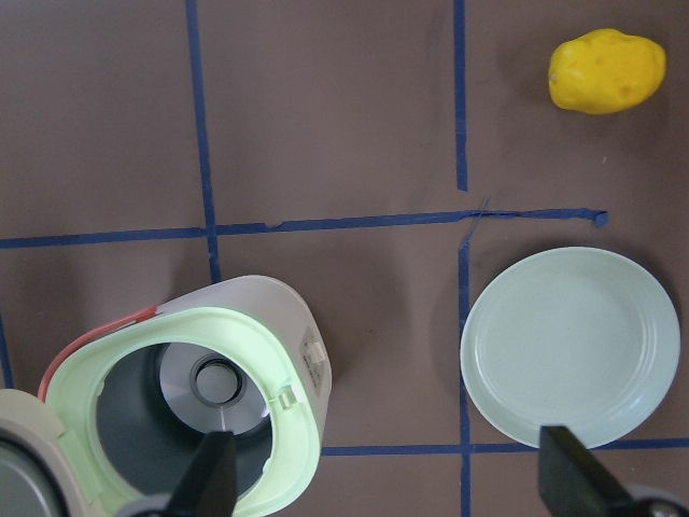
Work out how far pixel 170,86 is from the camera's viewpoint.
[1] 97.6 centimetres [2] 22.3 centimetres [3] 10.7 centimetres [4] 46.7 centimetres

4

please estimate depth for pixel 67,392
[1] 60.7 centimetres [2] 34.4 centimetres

2

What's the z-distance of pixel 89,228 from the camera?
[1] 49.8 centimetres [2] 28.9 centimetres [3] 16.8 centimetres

1

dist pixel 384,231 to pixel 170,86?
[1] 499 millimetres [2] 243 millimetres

2

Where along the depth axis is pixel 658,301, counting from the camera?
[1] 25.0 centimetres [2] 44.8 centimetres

2

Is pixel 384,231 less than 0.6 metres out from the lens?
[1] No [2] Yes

2

